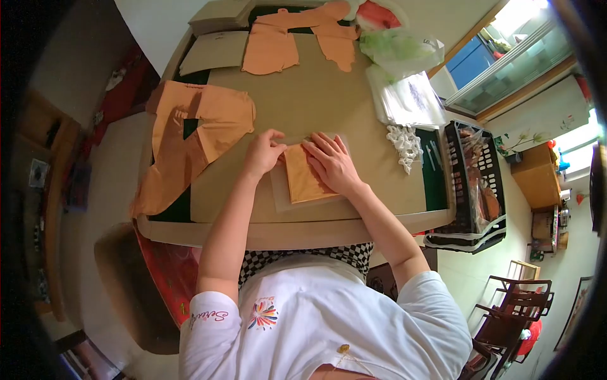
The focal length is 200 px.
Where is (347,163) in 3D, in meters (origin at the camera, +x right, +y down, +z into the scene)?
(0.082, -0.054, 0.407)

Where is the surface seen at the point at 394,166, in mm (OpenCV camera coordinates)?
(225, -56, 469)

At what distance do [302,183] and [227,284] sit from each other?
0.25m

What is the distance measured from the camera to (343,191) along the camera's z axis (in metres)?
0.39

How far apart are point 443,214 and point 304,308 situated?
1.538ft

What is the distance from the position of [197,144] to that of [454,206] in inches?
29.34

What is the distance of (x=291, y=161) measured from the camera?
0.41 m

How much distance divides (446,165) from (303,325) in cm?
58.4

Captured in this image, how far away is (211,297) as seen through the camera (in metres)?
0.23

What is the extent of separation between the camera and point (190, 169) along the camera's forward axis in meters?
0.39

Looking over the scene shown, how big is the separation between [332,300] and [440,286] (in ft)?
0.63

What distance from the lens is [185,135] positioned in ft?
1.31

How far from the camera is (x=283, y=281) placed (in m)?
0.34

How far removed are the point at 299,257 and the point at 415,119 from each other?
51.6cm

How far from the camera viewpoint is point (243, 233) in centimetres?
33.0

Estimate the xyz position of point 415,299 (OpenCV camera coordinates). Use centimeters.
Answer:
(17.5, 18.3, 24.5)

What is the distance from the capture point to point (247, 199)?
32.1 centimetres

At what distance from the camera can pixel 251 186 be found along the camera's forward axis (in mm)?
321
